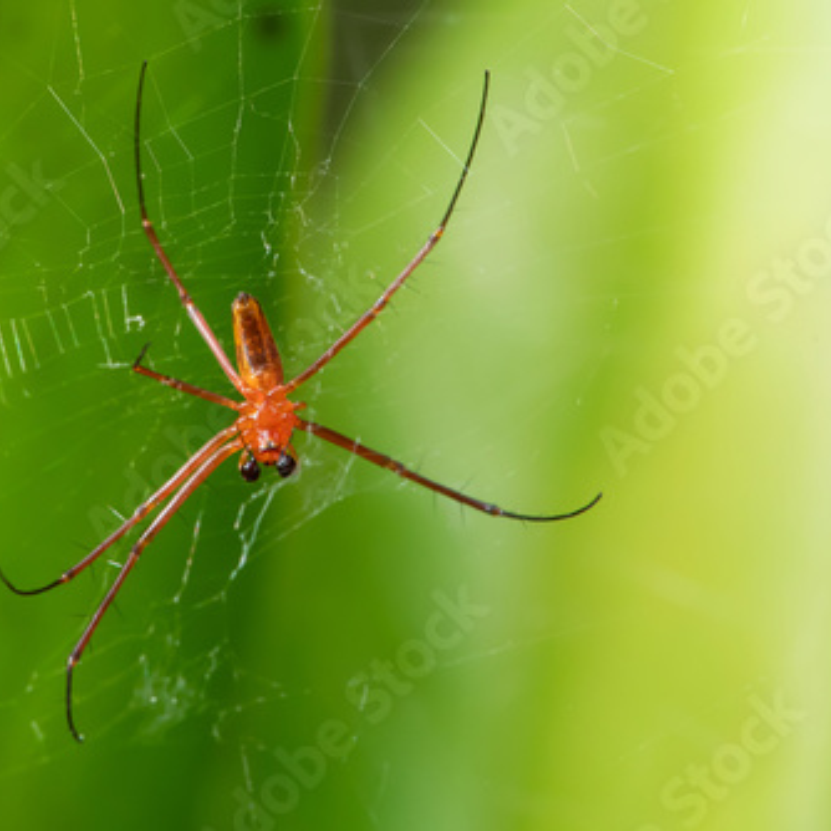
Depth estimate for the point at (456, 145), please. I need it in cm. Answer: 4.3
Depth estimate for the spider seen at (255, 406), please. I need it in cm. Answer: 4.9
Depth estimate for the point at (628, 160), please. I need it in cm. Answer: 4.1
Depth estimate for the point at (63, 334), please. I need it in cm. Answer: 4.2
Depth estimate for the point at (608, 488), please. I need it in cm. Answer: 4.2
